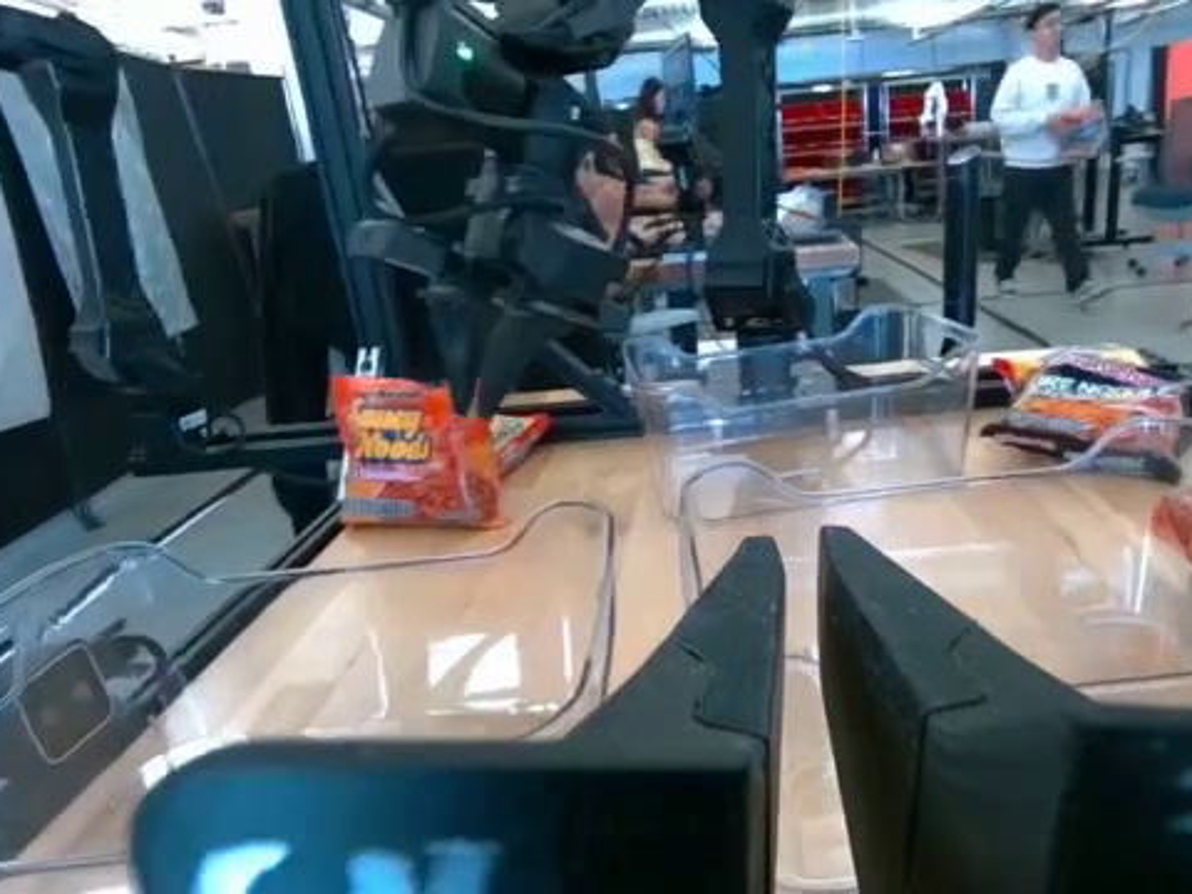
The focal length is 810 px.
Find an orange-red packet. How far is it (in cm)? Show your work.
Location: (418, 448)
Opposite edges: (346, 450), (492, 450)
Span in the image = 492 - 346 = 146 px
Real span ≈ 11.7 cm
Distance = focal length · real span / span in the image = 810 · 11.7 / 146 = 64.9 cm
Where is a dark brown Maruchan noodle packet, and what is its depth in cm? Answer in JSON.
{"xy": [1086, 393], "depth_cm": 61.3}
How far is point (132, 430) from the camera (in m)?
0.795
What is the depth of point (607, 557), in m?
0.541
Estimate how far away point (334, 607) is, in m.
0.517
